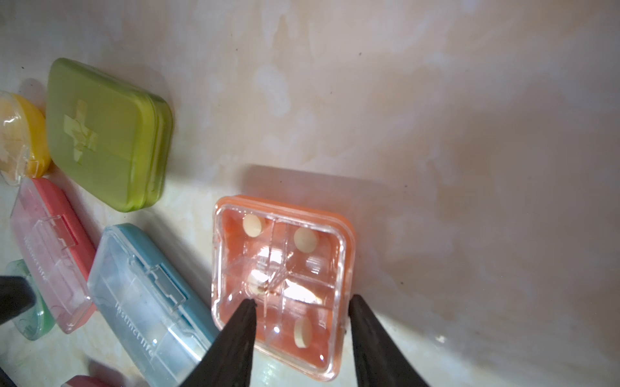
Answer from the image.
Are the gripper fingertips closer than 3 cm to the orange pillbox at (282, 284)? Yes
